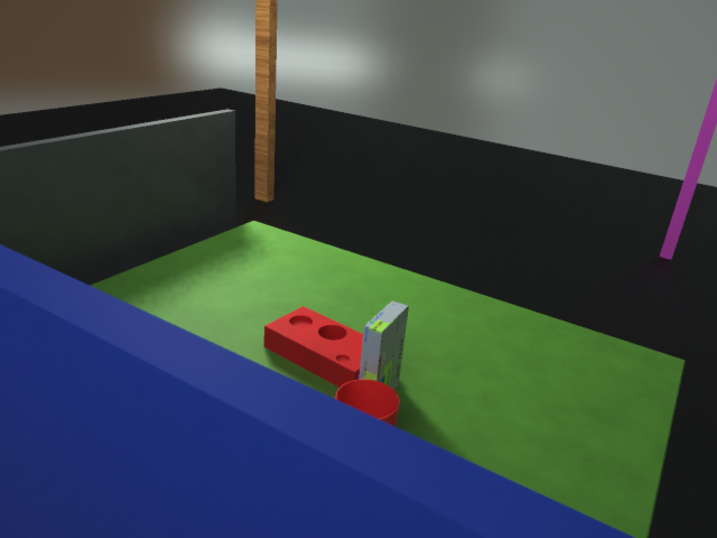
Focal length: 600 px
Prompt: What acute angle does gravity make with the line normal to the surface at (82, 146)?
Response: About 90 degrees.

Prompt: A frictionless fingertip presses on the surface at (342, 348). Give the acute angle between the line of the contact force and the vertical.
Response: About 0 degrees.

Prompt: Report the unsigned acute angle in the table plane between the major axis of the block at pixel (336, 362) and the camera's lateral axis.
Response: About 37 degrees.

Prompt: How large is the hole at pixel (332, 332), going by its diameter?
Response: About 1.7 inches.

